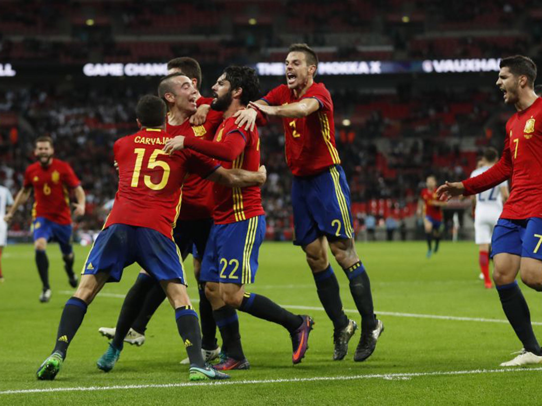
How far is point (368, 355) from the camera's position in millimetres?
15453

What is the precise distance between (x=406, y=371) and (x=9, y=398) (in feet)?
11.9

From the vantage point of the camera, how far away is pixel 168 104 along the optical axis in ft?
50.8

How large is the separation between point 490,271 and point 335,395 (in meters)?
29.5

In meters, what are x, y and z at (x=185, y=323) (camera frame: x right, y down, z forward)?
(-0.64, 0.89, 13.36)

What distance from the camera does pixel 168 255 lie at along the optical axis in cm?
1352

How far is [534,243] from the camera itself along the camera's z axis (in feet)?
46.8

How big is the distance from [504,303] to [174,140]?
3.45 m

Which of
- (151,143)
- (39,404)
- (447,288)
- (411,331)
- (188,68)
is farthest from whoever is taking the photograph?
(447,288)

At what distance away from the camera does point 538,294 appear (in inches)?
1085

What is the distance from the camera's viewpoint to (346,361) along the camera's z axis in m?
15.5

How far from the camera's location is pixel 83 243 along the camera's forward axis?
251 ft

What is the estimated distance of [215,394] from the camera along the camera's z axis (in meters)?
11.9

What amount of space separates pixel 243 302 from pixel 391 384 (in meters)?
2.43

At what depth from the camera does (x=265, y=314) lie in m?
15.0

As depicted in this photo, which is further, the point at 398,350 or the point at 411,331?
the point at 411,331

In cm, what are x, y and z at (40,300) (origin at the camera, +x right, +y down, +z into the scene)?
(-363, 153, 2842)

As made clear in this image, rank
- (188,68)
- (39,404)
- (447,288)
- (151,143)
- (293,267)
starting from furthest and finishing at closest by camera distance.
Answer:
(293,267), (447,288), (188,68), (151,143), (39,404)

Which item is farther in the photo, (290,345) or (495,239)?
(290,345)

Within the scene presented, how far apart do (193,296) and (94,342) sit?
1021cm

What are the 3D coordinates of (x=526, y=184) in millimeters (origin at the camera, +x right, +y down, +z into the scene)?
(2086, -152, 14727)

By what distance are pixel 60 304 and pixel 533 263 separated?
14577 mm

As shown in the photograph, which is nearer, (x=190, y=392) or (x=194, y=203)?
(x=190, y=392)
